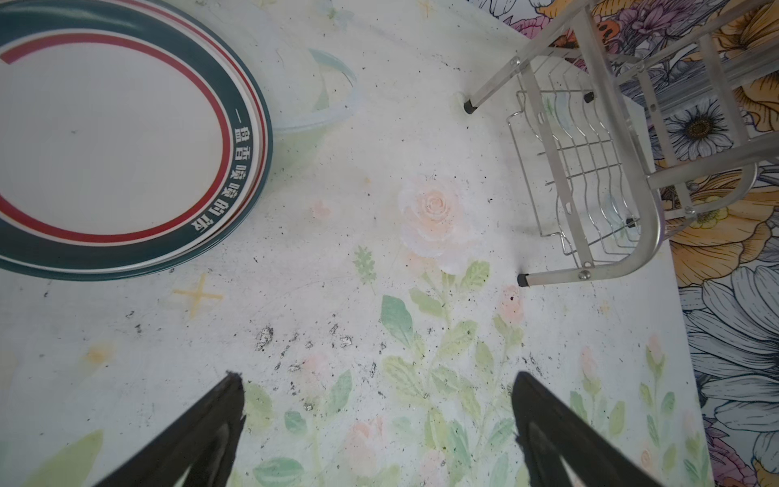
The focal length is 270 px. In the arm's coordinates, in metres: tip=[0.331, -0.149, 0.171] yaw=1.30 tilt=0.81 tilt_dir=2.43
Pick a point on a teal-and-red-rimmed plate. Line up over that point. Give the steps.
Teal-and-red-rimmed plate: at (136, 144)
Where the gripper would land: (302, 343)
Offset right in the image ≈ -0.133 m
Offset up in the image ≈ 0.140 m
Image right, in the arm's axes = (cos(yaw), sin(yaw)) = (cos(1.30), sin(1.30)) = (0.267, 0.964)
Image up, in the arm's axes = (-sin(yaw), cos(yaw)) = (-0.964, 0.267)
Move = offset right * image right + offset up * image up = -0.133 * (0.267, 0.964) + 0.140 * (-0.964, 0.267) = (-0.170, -0.091) m
Target = tip + move = (0.331, -0.149) + (-0.170, -0.091) = (0.161, -0.240) m
Length of the move = sqrt((-0.170)^2 + (-0.091)^2) = 0.193 m
Lined up before moving (within 0.02 m)? 0.193 >= 0.02, so no
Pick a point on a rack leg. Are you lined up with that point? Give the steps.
Rack leg: at (509, 70)
Where the gripper would land: (302, 343)
Offset right in the image ≈ 0.200 m
Offset up in the image ≈ 0.268 m
Image right, in the arm's axes = (cos(yaw), sin(yaw)) = (cos(1.30), sin(1.30)) = (0.267, 0.964)
Image up, in the arm's axes = (-sin(yaw), cos(yaw)) = (-0.964, 0.267)
Move = offset right * image right + offset up * image up = 0.200 * (0.267, 0.964) + 0.268 * (-0.964, 0.267) = (-0.205, 0.264) m
Target = tip + move = (0.331, -0.149) + (-0.205, 0.264) = (0.126, 0.115) m
Length of the move = sqrt((-0.205)^2 + 0.264^2) = 0.334 m
Lined up (within 0.02 m)? 0.334 >= 0.02, so no
